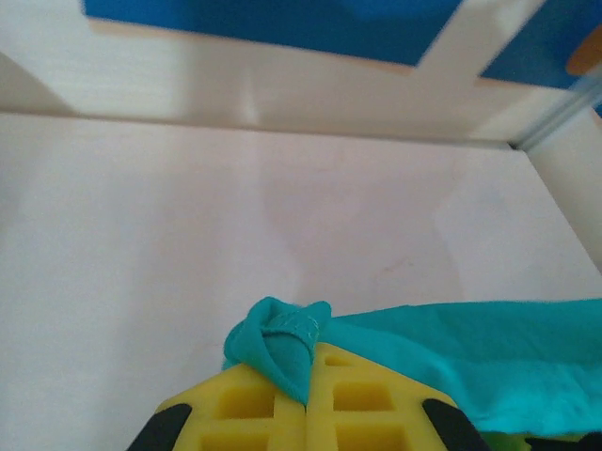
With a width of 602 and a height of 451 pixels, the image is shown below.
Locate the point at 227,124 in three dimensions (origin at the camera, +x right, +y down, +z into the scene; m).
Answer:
(-0.106, -0.143, 0.524)

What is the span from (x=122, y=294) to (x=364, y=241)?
11.74 inches

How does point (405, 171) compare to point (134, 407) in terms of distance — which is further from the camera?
point (405, 171)

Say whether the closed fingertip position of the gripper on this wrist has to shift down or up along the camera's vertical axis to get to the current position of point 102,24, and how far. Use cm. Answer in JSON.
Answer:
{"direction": "up", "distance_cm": 23.3}

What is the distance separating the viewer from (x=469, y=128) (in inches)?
27.77

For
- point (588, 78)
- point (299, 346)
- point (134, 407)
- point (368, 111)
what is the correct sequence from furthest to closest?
1. point (588, 78)
2. point (368, 111)
3. point (134, 407)
4. point (299, 346)

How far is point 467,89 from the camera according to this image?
1.971ft

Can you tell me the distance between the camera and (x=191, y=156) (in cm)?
46.9

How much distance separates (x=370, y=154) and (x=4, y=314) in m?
0.496

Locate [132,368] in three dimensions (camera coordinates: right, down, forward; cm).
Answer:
(-15.3, 13.0, 33.1)

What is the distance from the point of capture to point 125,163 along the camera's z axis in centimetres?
43.1

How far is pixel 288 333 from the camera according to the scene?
7.9cm

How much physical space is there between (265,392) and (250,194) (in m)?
0.410

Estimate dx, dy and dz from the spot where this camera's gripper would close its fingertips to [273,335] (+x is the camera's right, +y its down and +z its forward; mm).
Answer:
(-8, -11, -14)

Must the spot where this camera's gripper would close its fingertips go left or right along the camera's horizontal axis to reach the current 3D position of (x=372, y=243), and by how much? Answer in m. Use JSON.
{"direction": "right", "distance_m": 0.095}

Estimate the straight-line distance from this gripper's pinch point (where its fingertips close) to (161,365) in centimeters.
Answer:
29.6

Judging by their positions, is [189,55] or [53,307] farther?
[189,55]

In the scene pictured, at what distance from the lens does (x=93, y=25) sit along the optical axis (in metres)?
0.360

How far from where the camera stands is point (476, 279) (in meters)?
0.537

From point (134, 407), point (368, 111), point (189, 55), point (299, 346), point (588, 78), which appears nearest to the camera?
point (299, 346)

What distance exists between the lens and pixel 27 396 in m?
0.296

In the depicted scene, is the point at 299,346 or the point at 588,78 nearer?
the point at 299,346

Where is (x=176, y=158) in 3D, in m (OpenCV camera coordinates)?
(-0.156, -0.083, 0.459)

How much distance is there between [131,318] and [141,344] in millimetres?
27

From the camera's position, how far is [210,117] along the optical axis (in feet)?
1.658

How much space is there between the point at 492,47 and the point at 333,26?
0.259 meters

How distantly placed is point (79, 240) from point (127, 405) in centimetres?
16.8
